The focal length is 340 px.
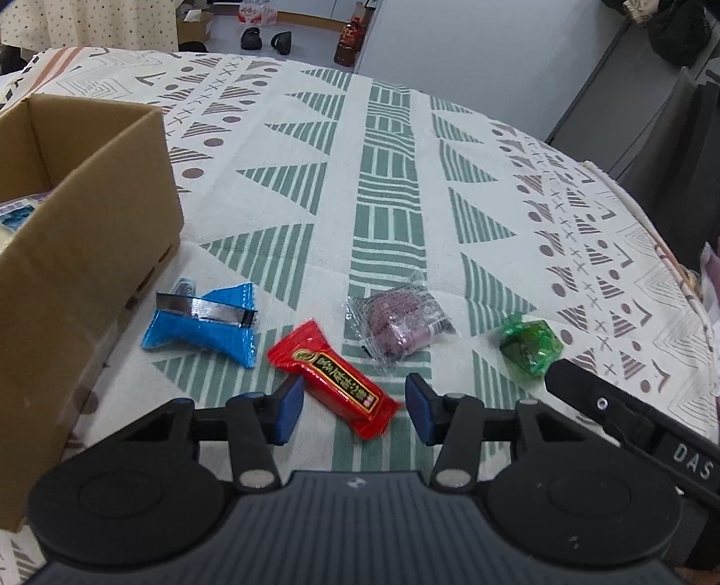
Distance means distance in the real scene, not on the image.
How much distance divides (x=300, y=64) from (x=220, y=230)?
346mm

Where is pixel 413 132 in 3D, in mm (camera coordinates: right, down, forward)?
(68, -195, 349)

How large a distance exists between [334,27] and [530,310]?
101.74 inches

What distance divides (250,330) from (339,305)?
0.059m

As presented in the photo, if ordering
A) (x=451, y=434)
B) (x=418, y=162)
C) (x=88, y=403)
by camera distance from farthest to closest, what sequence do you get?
(x=418, y=162) > (x=88, y=403) > (x=451, y=434)

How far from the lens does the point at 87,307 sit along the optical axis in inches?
4.37

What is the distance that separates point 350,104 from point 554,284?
0.999 feet

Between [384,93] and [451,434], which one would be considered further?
[384,93]

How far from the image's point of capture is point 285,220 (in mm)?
231

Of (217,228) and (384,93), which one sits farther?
(384,93)

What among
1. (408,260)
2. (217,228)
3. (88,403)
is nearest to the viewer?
(88,403)

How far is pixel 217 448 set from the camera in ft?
0.453

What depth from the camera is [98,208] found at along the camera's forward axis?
0.330ft

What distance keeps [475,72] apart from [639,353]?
4.524 feet

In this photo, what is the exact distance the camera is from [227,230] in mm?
214

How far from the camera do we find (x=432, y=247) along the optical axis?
253mm

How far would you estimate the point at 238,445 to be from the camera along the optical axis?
0.070 metres

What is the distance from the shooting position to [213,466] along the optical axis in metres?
0.133

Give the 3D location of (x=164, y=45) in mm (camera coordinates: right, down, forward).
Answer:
(-462, -616, 528)

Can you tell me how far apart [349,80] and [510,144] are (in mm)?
245

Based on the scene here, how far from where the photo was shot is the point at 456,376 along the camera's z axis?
19.8 cm

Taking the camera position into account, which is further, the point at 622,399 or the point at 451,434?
the point at 622,399

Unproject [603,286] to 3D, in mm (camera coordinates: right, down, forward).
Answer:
(276, -15, 298)
